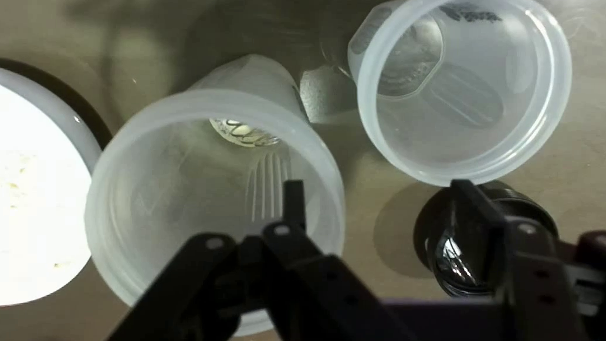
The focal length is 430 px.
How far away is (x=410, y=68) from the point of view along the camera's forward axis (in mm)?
311

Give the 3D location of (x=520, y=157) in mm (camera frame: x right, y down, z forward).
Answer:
(101, -6, 201)

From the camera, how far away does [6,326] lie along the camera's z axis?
38.9 centimetres

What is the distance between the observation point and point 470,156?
0.709 feet

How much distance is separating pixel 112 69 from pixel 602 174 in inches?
15.42

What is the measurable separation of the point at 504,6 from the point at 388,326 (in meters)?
0.17

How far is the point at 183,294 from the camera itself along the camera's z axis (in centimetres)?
9.6

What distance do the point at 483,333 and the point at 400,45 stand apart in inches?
9.88

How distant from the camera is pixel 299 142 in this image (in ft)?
0.47

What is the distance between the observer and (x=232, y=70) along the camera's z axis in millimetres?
261

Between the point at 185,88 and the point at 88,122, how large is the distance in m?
0.08

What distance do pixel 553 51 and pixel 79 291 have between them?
39.1cm

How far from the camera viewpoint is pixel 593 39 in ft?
1.02

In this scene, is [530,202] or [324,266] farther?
[530,202]

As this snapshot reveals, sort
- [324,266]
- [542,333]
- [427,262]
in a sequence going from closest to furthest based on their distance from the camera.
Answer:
1. [542,333]
2. [324,266]
3. [427,262]

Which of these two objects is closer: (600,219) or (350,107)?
(350,107)

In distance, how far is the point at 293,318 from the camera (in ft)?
0.34

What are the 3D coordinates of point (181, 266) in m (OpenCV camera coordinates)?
(-0.030, 0.024, 0.107)

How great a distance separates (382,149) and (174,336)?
13.7 cm

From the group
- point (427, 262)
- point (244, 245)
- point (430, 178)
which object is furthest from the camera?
point (427, 262)

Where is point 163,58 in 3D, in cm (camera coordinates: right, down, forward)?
(-9.8, -7.9, 30.2)

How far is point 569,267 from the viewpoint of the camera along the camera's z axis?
0.11 metres

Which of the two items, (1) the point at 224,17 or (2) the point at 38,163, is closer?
(2) the point at 38,163
